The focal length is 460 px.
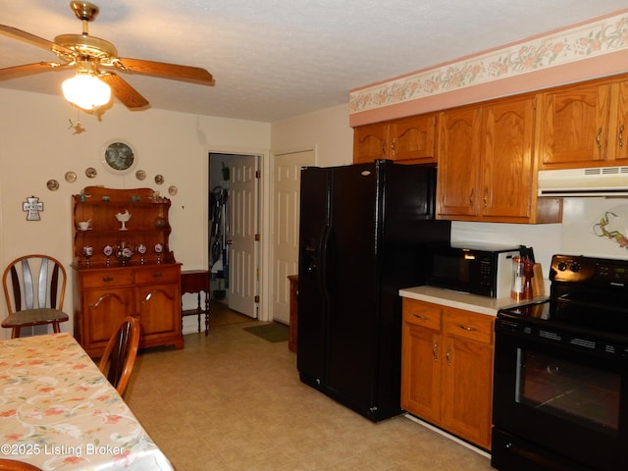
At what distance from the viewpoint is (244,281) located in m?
5.88

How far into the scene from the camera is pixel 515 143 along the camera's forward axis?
273 centimetres

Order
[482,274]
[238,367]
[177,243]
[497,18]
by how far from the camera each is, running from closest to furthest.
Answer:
[497,18], [482,274], [238,367], [177,243]

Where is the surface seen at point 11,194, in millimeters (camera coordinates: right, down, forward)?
(-2668, -359, 4082)

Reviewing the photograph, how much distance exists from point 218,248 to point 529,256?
15.2ft

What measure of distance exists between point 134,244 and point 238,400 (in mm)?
2098

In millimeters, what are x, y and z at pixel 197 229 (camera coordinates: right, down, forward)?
(-1277, -70, 5086)

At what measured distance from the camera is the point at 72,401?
1538mm

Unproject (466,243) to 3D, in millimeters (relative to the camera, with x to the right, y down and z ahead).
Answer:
(1091, 60, 3311)

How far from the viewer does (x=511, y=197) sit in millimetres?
2756

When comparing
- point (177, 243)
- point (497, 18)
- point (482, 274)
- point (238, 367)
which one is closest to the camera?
point (497, 18)

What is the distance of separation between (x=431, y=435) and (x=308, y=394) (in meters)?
0.97

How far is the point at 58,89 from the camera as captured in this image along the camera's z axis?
13.1ft

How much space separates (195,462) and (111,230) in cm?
261

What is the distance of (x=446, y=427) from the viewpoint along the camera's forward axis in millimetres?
2828

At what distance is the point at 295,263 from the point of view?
515cm

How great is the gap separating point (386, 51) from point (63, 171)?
3.18 metres

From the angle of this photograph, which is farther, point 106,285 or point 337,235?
point 106,285

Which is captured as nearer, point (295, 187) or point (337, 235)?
point (337, 235)

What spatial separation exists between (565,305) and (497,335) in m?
0.46

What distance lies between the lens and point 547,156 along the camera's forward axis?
258 cm

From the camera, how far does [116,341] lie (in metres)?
2.10

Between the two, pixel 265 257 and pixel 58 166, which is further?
pixel 265 257
